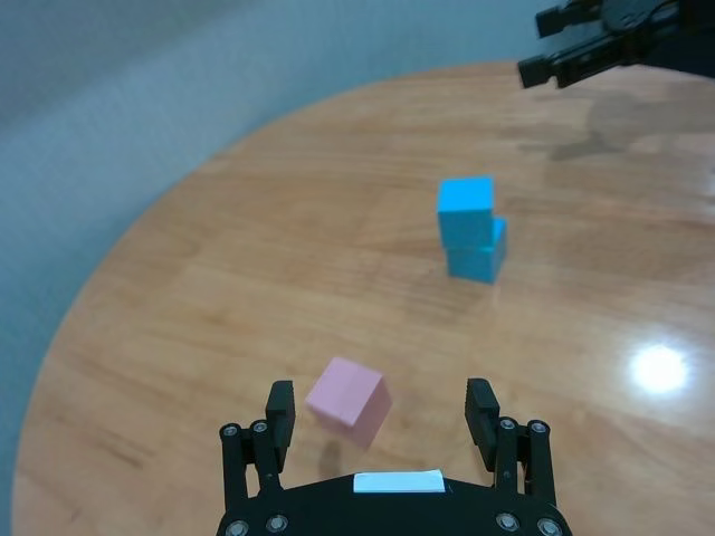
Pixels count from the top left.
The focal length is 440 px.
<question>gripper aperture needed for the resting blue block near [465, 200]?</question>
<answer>It measures about 2.9 cm.</answer>
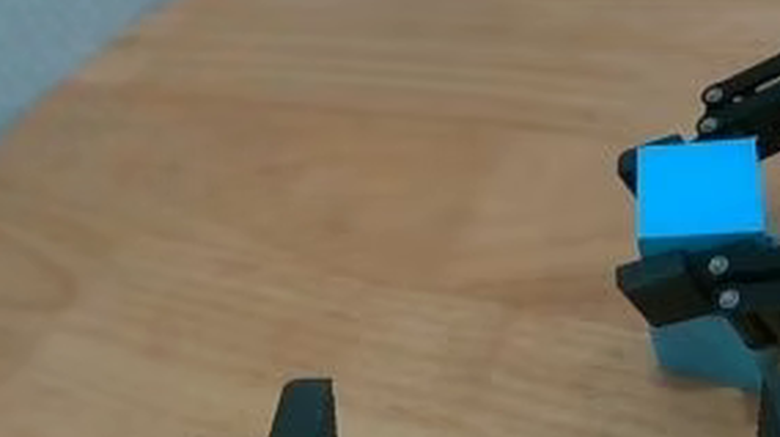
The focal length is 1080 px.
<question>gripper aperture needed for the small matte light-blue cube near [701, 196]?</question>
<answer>It measures about 3.0 cm.</answer>
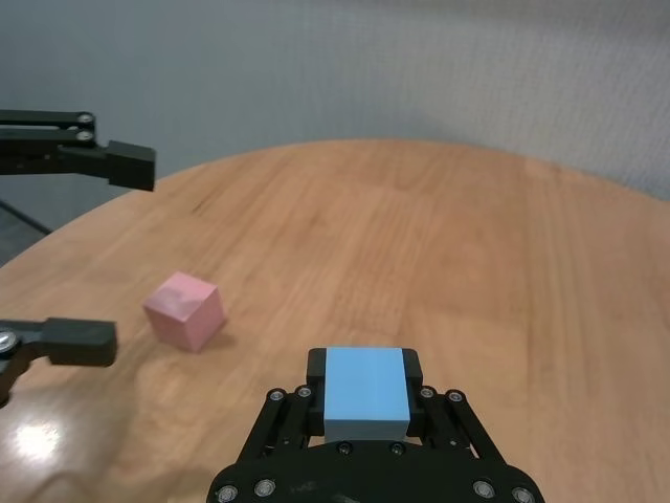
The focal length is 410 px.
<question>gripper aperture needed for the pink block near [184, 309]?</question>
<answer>It measures about 4.2 cm.</answer>
